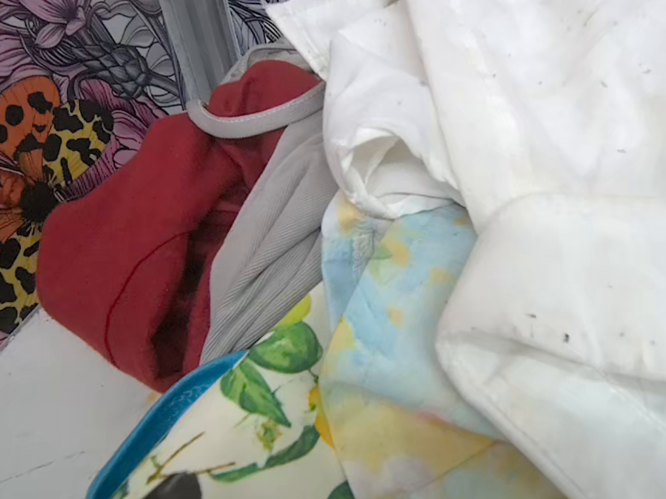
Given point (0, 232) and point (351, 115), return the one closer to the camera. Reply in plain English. Measured from the camera, the closer of point (0, 232) and point (351, 115) is point (351, 115).
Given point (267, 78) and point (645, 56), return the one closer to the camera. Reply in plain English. Measured from the camera, the closer of point (267, 78) and point (645, 56) is point (645, 56).
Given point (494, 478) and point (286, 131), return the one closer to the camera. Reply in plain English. Measured from the camera, the closer of point (494, 478) and point (286, 131) is point (494, 478).
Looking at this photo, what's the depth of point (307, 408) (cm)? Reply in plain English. The range from the camera to point (307, 408) is 15.3 cm.
